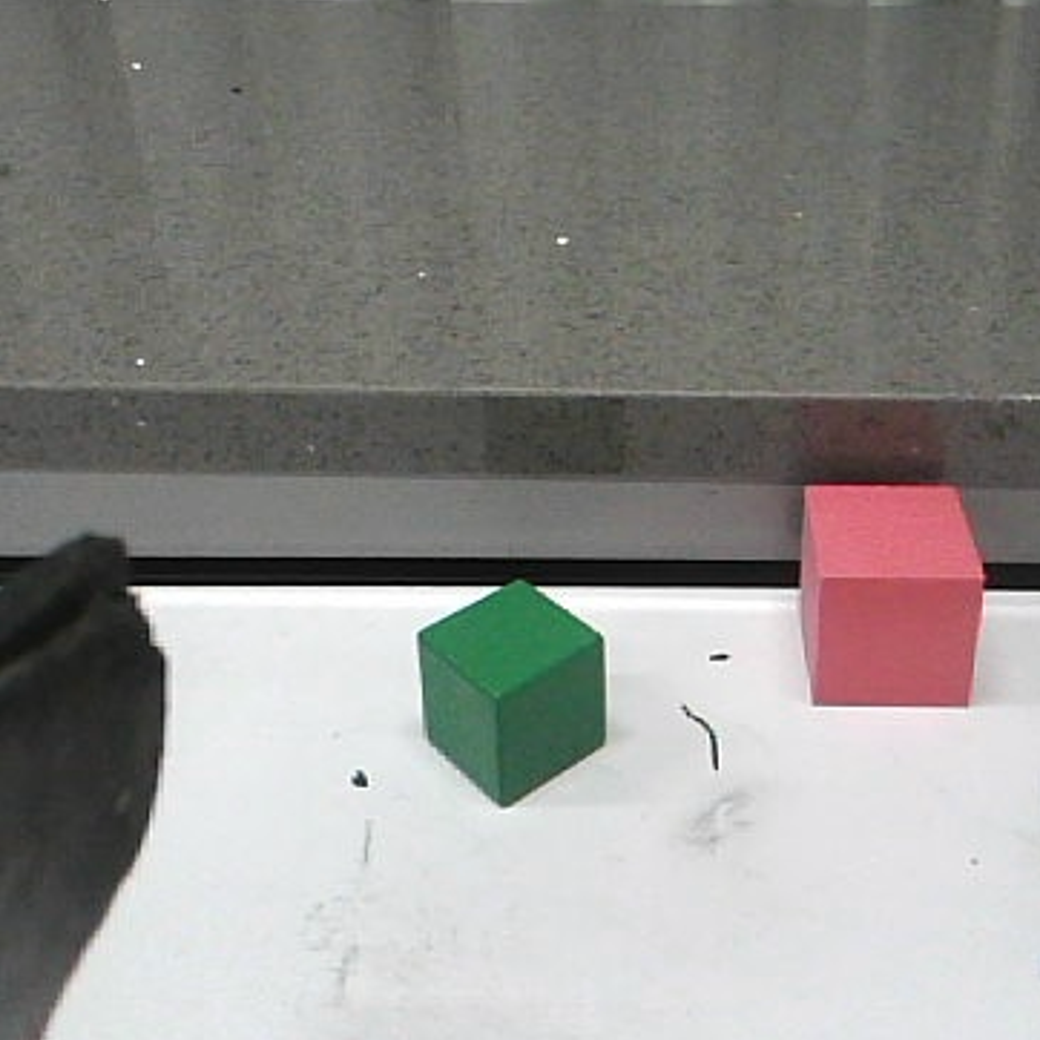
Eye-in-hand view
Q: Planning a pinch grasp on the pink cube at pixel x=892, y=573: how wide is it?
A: 6.4 centimeters
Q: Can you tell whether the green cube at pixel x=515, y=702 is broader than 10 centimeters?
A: nope
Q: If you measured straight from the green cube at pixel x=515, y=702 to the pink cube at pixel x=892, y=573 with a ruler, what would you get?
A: 14.2 centimeters
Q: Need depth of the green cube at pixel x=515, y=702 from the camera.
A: 47.2 centimeters
